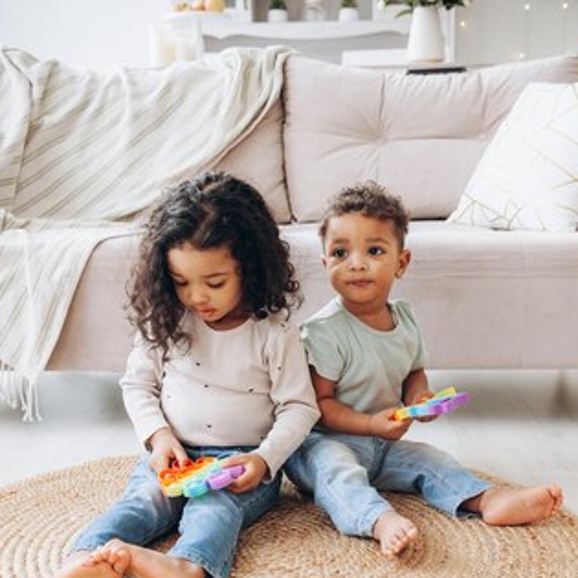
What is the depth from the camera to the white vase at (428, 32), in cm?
391.4
